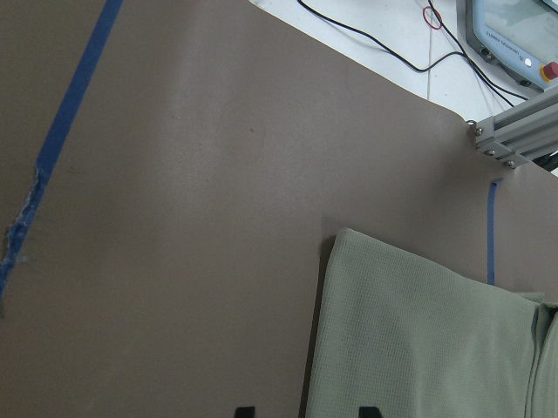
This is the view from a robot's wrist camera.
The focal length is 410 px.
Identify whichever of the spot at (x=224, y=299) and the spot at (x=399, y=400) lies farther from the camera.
Looks like the spot at (x=399, y=400).
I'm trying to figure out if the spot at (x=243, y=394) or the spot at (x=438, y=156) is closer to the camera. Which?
The spot at (x=243, y=394) sits closer.
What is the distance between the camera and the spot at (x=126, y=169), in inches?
It's about 10.4 inches away.
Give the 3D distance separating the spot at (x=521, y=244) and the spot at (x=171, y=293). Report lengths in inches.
Straight line: 15.0 inches.
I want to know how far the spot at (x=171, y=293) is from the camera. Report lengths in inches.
Maybe 10.1 inches.
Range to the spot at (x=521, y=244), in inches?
The spot at (x=521, y=244) sits about 17.4 inches away.
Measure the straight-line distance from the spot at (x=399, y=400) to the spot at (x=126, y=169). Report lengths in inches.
Close to 10.5 inches.
